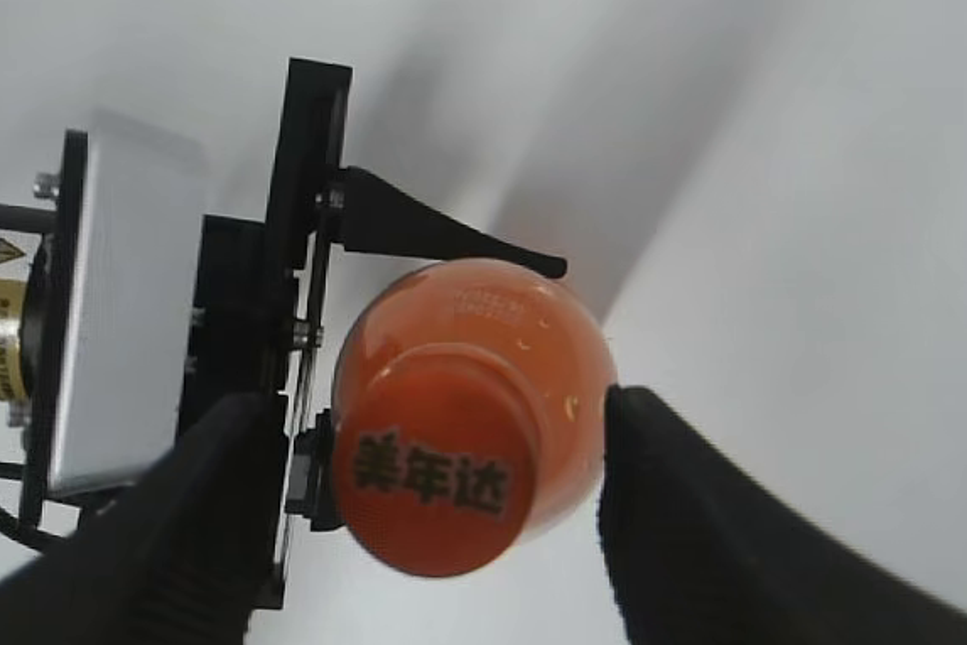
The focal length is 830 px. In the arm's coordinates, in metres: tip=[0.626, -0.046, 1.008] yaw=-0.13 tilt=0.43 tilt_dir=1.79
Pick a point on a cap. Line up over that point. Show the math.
Cap: pixel (437, 480)
Spot straight below the gripper: (436, 457)
Gap right in the image ~ 0.000 m
Gap up in the image ~ -0.003 m
Image right, in the arm's axes = (cos(yaw), sin(yaw)) = (cos(-0.13), sin(-0.13)) = (0.992, -0.130)
Image up, in the arm's axes = (-sin(yaw), cos(yaw)) = (0.130, 0.992)
Move = gap right * image right + gap up * image up = 0.000 * (0.992, -0.130) + (-0.003) * (0.130, 0.992) = (0.000, -0.003) m
New position = tip + move = (0.626, -0.046) + (0.000, -0.003) = (0.626, -0.049) m
Length of the move = sqrt(0.000**2 + (-0.003)**2) = 0.003 m
Lined up already (within 0.02 m)? 0.003 < 0.02, so yes
